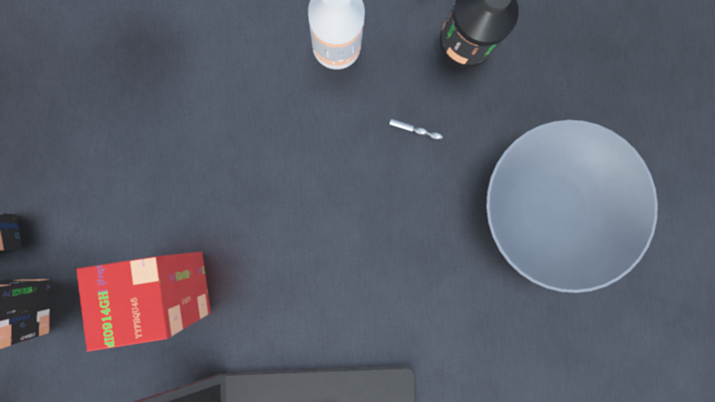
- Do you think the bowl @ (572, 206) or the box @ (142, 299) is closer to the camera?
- That would be the box.
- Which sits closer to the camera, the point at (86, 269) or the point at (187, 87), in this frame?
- It's the point at (86, 269).
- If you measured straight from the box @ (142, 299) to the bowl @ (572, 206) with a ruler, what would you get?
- Straight line: 50.7 cm.
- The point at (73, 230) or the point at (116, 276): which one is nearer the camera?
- Looks like the point at (116, 276).
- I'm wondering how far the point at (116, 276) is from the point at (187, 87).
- Just about 28.9 cm.
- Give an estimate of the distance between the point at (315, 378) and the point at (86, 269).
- The distance is about 29.9 cm.
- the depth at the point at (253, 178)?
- Its depth is about 75.1 cm.
